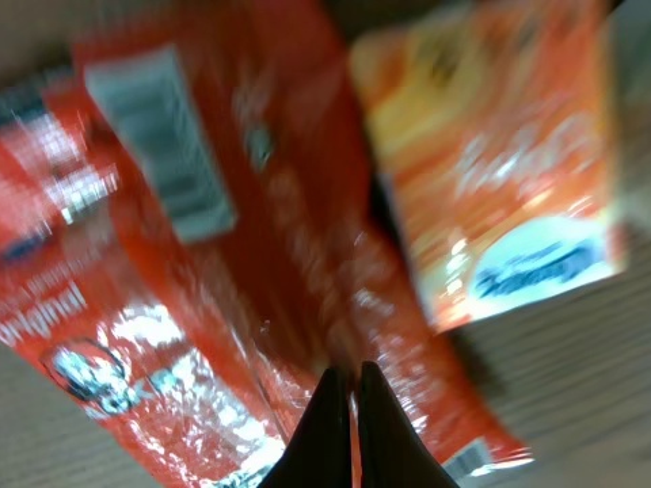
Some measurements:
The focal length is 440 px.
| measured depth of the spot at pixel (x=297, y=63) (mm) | 95 |
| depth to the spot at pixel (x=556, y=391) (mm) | 161 |
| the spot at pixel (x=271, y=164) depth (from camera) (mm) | 98 |
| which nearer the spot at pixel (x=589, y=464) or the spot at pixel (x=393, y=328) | spot at pixel (x=393, y=328) |
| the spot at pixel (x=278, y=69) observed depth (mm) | 95 |
